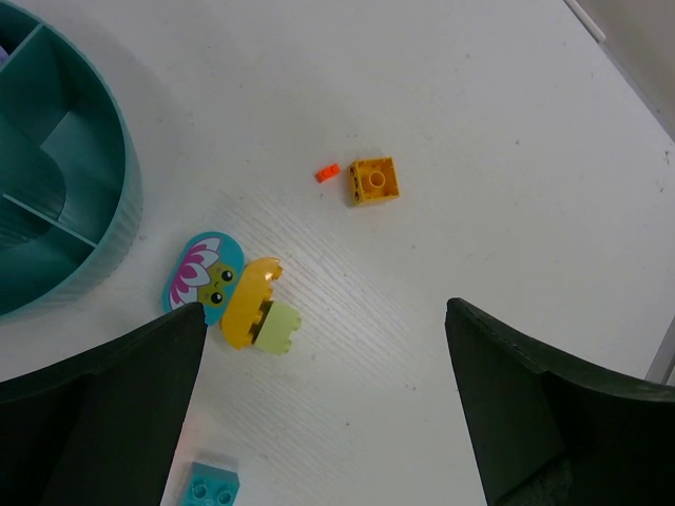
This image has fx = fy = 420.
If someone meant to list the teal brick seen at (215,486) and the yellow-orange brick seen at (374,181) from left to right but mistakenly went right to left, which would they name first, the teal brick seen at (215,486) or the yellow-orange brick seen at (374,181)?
the yellow-orange brick
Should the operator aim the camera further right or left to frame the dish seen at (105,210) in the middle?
left
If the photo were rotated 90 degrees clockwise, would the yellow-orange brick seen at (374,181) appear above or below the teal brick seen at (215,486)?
below
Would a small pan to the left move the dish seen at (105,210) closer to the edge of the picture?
no
